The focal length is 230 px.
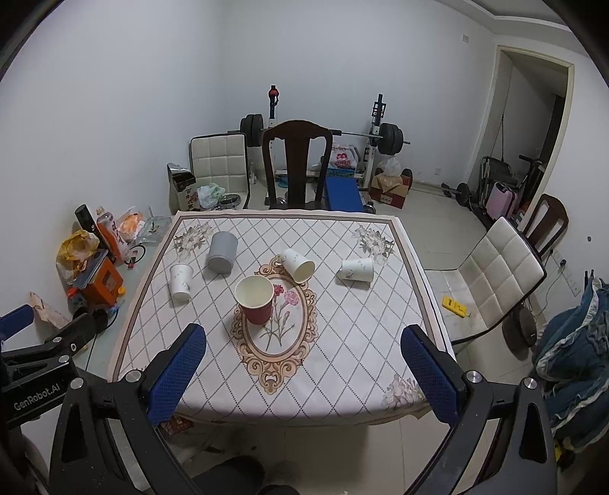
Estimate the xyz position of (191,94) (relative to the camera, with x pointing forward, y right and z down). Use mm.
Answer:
(1192, -764, -1136)

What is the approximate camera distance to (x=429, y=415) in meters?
0.917

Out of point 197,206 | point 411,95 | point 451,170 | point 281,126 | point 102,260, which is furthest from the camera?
point 451,170

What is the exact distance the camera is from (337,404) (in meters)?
0.434

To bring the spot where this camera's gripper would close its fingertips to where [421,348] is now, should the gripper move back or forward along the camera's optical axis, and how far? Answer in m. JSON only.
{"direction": "back", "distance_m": 0.037}

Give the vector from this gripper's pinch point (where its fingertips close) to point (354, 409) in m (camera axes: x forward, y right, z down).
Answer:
(0.297, 0.113, 0.291)

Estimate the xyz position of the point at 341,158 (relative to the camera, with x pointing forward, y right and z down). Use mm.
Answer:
(2112, 382, -970)

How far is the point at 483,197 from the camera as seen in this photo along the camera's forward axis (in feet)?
7.553

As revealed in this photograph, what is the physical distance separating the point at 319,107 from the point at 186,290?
2.204 m

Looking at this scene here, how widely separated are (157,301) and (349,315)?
0.553 meters

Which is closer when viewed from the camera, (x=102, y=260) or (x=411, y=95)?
(x=102, y=260)

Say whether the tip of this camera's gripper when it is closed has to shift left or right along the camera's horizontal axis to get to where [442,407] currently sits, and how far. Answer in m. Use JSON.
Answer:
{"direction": "right", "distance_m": 0.056}

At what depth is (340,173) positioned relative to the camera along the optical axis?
218.4cm

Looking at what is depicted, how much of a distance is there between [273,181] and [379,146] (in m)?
1.273

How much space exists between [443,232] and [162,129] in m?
2.498

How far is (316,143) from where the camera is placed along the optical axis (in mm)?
2249

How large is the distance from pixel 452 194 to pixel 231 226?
9.976 ft

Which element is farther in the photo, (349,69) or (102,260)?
(349,69)

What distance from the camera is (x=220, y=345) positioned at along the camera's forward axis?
52.1cm

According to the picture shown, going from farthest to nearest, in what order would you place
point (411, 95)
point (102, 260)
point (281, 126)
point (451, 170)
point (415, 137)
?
point (451, 170) → point (415, 137) → point (411, 95) → point (281, 126) → point (102, 260)

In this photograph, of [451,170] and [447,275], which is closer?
[447,275]

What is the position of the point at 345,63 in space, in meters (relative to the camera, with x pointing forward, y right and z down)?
(1.650, 0.415, -1.874)

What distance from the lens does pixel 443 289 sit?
1.037m

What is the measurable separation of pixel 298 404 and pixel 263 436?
0.692m

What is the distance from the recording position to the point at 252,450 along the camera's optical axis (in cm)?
79.7

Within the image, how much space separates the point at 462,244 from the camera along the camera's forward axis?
195.9 centimetres

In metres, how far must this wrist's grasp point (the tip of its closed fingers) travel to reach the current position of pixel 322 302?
0.503
